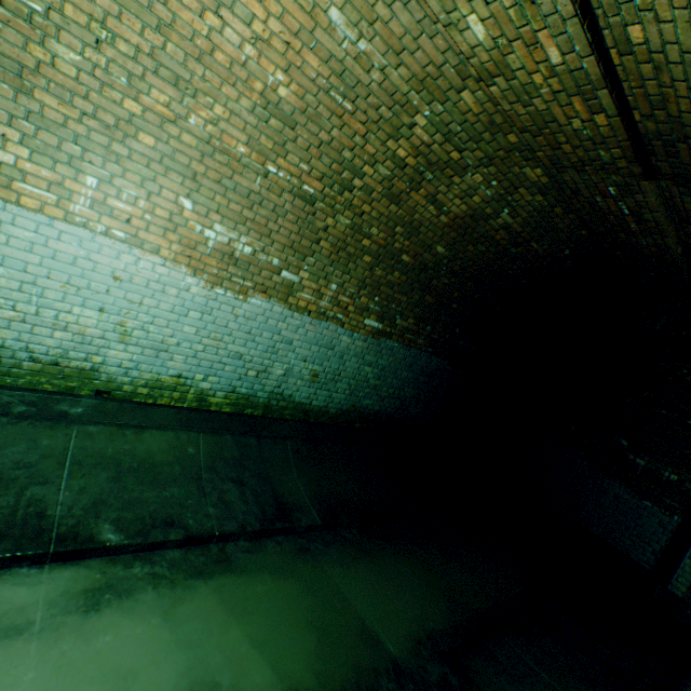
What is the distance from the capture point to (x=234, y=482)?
4.10 metres

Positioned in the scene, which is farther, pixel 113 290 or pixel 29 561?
pixel 113 290

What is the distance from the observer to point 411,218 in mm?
4621

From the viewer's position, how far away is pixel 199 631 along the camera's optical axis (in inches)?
101

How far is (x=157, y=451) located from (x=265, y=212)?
116 inches

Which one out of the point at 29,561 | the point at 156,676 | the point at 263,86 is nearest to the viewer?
the point at 156,676

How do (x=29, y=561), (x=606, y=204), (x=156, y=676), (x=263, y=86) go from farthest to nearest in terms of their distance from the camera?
1. (x=606, y=204)
2. (x=263, y=86)
3. (x=29, y=561)
4. (x=156, y=676)

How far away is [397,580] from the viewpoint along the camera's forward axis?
3887mm

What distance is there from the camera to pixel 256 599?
9.79 feet

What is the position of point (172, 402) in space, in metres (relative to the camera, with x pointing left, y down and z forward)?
(2.10, 0.69, 4.19)

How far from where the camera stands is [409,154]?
3824 mm

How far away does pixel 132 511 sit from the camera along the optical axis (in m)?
3.18

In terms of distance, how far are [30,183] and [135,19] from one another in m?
1.56

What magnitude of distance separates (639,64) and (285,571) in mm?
4918

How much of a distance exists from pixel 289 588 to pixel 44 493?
2.30 metres

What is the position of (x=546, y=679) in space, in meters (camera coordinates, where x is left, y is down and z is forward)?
(-1.84, 3.05, 3.15)

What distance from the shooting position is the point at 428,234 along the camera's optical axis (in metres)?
4.91

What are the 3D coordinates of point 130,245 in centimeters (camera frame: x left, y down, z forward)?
(214, -99, 344)

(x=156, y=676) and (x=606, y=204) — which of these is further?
(x=606, y=204)

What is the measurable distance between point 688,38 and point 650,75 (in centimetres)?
41

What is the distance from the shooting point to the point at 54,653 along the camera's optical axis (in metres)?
2.12

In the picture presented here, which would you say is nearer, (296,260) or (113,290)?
(113,290)

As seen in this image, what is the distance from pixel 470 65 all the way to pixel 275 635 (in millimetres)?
4884
